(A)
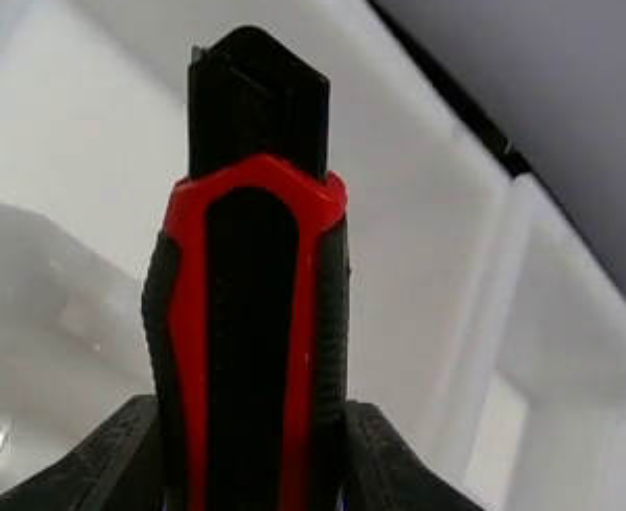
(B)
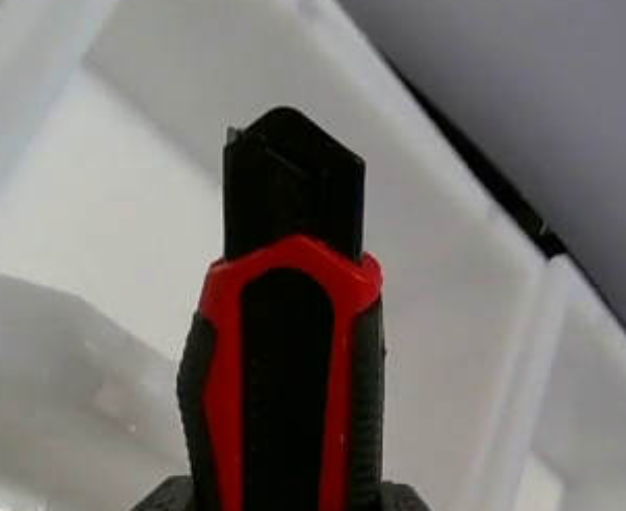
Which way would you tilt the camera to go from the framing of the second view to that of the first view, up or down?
down

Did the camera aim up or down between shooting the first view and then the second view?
up

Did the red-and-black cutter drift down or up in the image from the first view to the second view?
down

